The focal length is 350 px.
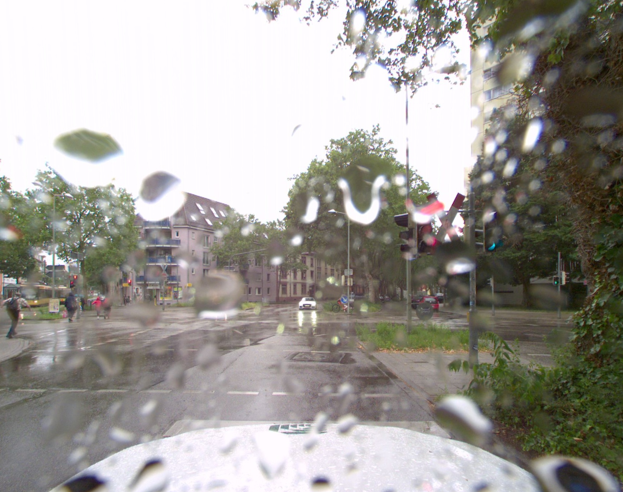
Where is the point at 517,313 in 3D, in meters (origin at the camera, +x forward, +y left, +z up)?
(6.74, -3.89, -1.29)

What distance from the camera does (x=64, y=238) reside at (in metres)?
32.7

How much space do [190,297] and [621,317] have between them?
159 ft

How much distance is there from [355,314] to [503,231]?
21.0 m

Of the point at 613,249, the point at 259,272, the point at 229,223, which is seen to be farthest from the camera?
the point at 259,272

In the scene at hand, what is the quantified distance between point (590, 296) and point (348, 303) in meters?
29.4

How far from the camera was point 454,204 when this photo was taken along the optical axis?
7.38 metres

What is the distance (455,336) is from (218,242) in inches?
1843

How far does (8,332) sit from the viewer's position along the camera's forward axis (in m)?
12.2

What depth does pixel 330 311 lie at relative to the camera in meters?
31.9

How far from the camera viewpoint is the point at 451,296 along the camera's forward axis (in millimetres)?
45458

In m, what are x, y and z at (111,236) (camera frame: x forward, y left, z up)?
(36.62, 21.40, 1.01)

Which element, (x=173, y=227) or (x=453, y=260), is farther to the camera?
(x=173, y=227)

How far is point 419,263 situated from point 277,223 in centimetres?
5935

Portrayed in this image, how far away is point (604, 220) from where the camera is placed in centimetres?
2694

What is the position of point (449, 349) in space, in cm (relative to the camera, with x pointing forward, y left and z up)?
(909, -359, -268)

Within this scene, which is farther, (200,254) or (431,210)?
(200,254)

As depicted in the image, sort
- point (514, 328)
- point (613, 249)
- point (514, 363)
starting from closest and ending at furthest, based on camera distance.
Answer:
point (514, 328) < point (514, 363) < point (613, 249)

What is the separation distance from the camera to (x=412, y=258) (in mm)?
7440

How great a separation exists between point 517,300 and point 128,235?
41.4 m

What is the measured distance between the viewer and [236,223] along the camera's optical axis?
54.5 metres

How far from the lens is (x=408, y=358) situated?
25.7 ft

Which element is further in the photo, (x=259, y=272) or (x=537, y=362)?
(x=259, y=272)
